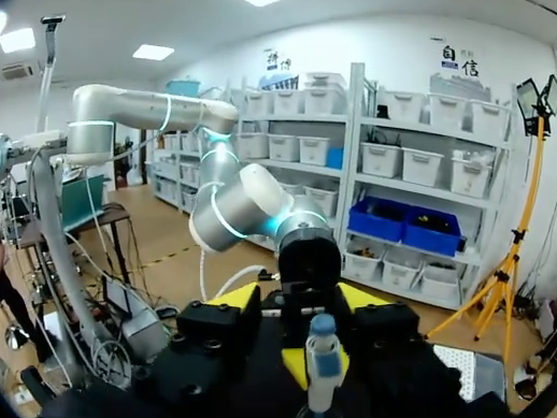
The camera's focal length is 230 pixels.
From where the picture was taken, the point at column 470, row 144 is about 4 feet away.
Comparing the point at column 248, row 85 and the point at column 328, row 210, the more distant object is the point at column 248, row 85.
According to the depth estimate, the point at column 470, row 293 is 4 feet from the camera.
